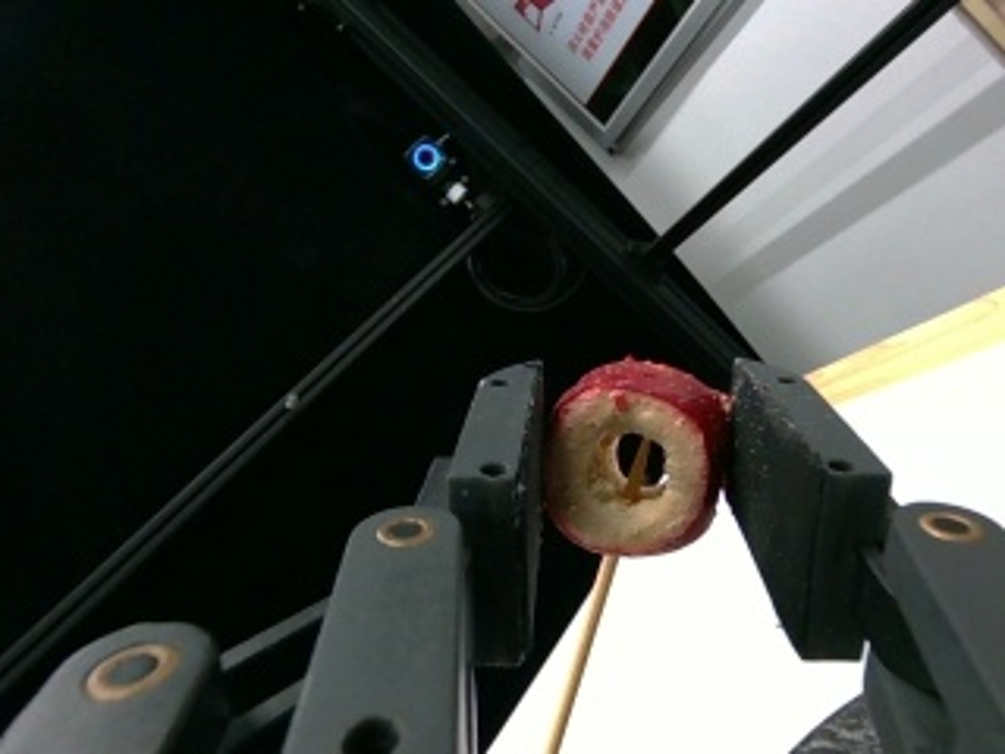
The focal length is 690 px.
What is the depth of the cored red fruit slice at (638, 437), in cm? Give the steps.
Physical span ≈ 2.5 cm
Opposite edges: (624, 555), (648, 361)
Span in the image = √((648 - 624)² + (555 - 361)²) = 195 px
Distance = focal length · physical span / span in the image = 690 · 2.5 / 195 = 8.8 cm
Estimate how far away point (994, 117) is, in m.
1.21
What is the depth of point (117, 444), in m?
1.08
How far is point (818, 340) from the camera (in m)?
1.68
